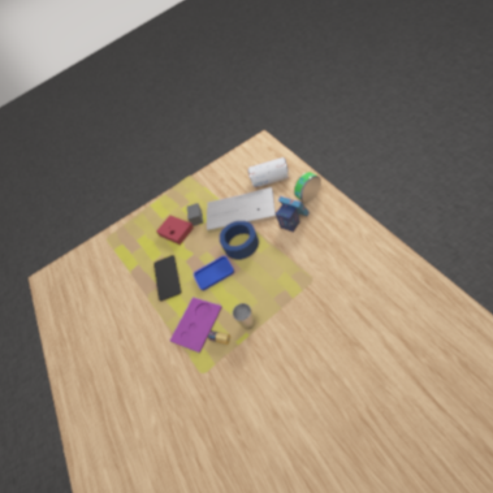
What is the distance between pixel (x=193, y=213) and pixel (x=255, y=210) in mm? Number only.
196

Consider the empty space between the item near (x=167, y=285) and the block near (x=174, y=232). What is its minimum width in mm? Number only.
39

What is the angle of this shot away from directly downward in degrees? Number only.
39

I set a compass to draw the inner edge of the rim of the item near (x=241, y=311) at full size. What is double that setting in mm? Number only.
46

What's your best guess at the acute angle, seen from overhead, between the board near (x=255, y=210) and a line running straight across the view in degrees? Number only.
3

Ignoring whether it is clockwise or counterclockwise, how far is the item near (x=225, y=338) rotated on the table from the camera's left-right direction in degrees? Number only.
18

